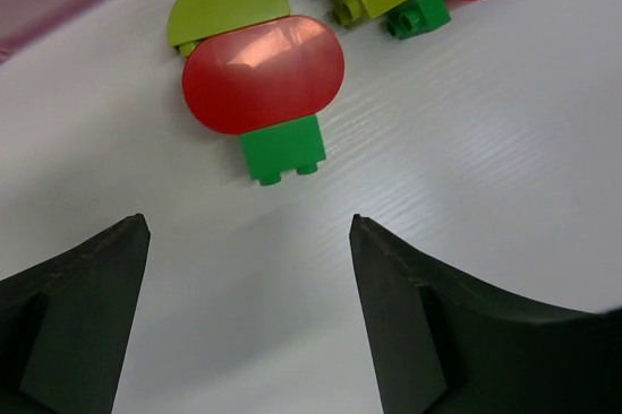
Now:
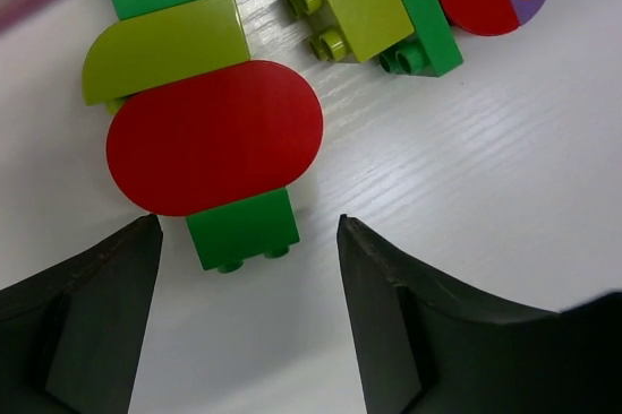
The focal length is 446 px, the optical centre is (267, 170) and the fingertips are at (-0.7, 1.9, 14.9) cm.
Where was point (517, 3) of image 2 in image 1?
out of view
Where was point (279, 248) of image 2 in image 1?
[309, 164]
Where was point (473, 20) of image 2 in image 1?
out of view
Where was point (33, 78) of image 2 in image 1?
[122, 37]
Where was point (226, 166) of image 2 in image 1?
[271, 95]
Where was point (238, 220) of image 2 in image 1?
[280, 139]
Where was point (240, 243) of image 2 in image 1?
[280, 159]
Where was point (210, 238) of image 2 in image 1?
[257, 152]
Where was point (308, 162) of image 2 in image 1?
[333, 94]
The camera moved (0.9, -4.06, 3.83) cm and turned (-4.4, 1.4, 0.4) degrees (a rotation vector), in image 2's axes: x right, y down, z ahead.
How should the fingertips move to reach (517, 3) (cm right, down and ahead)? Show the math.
In image 1: out of view, so can't triangulate
Depth by eye ≈ 13.0 cm
Right of the camera = (x - centre x) · depth / focal length = (517 - 267) · 13.0 / 446 = 7.3 cm
Down from the camera = (y - centre y) · depth / focal length = (3 - 170) · 13.0 / 446 = -4.9 cm
From the fingertips = (right, down, depth) - fingertips = (7.3, -4.9, 13.0) - (-0.7, 1.9, 14.9) = (8.0, -6.8, -1.9) cm
Is that point where the fingertips would close? no
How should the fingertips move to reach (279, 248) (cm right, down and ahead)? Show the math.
In image 1: (309, 164)
Lens distortion: small
Without the rotation = (309, 164) rotated by (4.4, -1.4, -0.4) degrees = (298, 129)
Shift in y = 129 - 248 = -119 px
Pixels from centre = 129 - 170 = -41 px
Depth = (focal length · move down - pixels from centre · move ahead) / shift = (446 · (-4.06) - (-41) · 3.83) / (-119) = (-1810.76 - (-157.03)) / (-119) = -1653.73 / (-119) = 13.9 cm
Right of the camera = (x - centre x) · depth / focal length = (279 - 267) · 13.9 / 446 = 0.4 cm
Down from the camera = (y - centre y) · depth / focal length = (248 - 170) · 13.9 / 446 = 2.4 cm
From the fingertips = (right, down, depth) - fingertips = (0.4, 2.4, 13.9) - (-0.7, 1.9, 14.9) = (1.1, 0.5, -1.0) cm
Is that point where the fingertips would close? yes
